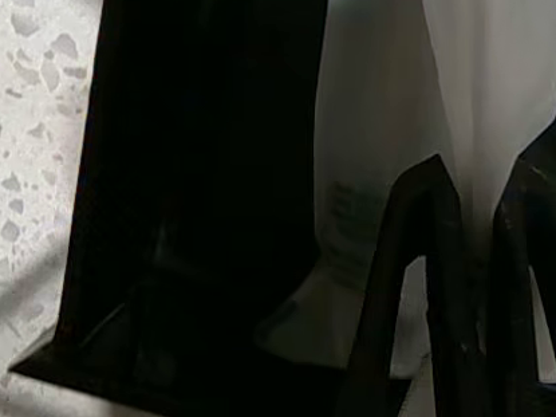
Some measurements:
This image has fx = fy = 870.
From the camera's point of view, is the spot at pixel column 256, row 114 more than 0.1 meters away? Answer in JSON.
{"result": true}
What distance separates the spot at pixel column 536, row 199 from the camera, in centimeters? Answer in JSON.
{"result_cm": 11.5}
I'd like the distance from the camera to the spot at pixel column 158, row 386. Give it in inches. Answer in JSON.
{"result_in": 5.9}
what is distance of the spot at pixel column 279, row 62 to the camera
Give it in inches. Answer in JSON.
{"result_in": 6.9}
